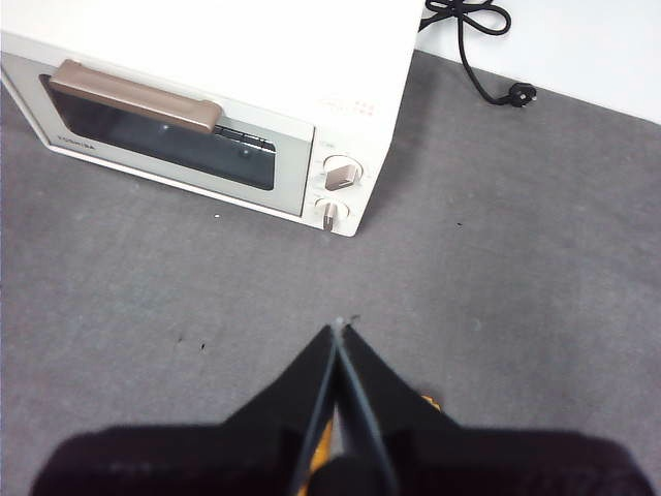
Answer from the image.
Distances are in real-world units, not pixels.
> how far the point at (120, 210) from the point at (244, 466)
Taking depth into account, the point at (120, 210) and the point at (244, 466) are 54.5 centimeters apart.
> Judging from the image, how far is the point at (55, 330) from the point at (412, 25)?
Measured in 3D, the distance from the point at (55, 330) to the point at (412, 25) is 46.4 centimeters.
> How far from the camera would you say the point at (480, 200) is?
From the look of it, the point at (480, 200) is 63.0 centimeters from the camera.
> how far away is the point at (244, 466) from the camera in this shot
In camera coordinates, the point at (244, 466) has a depth of 5.2 centimeters.
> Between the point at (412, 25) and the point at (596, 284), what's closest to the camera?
Depth-wise, of the point at (412, 25) and the point at (596, 284), the nearer is the point at (412, 25).
